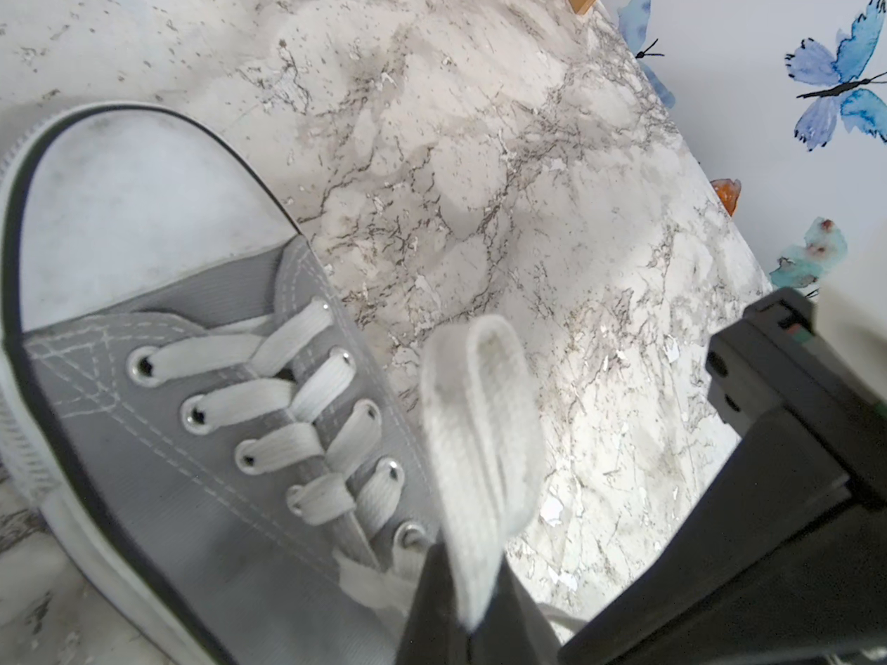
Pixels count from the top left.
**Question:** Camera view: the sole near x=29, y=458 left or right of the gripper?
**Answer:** Left.

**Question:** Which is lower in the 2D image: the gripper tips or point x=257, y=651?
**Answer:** Point x=257, y=651.

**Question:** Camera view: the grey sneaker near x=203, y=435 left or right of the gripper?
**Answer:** Left.

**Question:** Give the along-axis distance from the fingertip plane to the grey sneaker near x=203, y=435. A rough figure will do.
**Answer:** Around 3 cm.

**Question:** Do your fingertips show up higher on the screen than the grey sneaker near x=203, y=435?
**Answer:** No.

